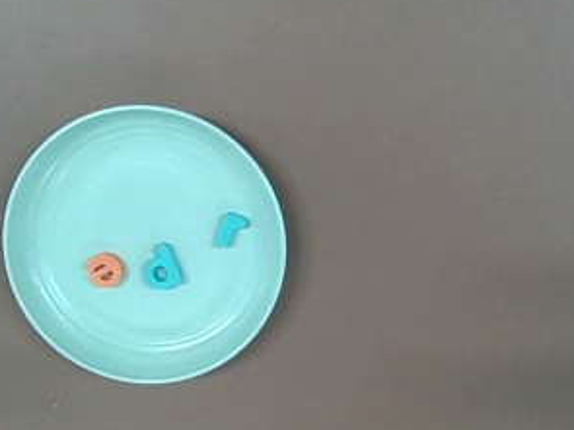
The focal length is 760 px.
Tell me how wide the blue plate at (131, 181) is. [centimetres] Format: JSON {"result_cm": 19.7}
